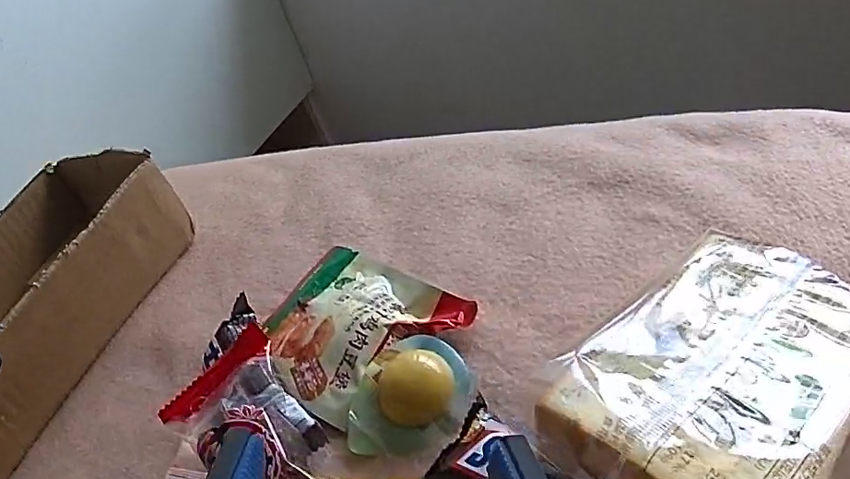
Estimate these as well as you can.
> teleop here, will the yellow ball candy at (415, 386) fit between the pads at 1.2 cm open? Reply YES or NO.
NO
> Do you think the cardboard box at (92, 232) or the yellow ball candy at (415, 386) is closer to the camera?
yellow ball candy
